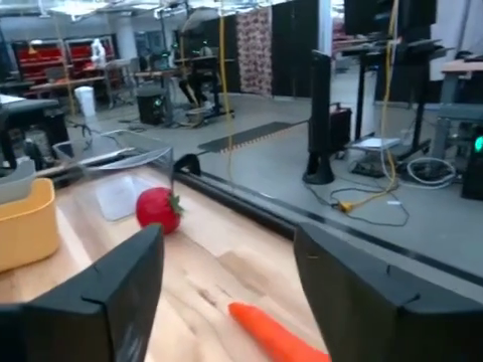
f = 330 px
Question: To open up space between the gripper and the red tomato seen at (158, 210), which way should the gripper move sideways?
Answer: right

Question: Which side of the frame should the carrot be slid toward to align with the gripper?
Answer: left

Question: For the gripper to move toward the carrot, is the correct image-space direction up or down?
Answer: down

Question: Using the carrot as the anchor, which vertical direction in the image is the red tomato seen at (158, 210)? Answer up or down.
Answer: up

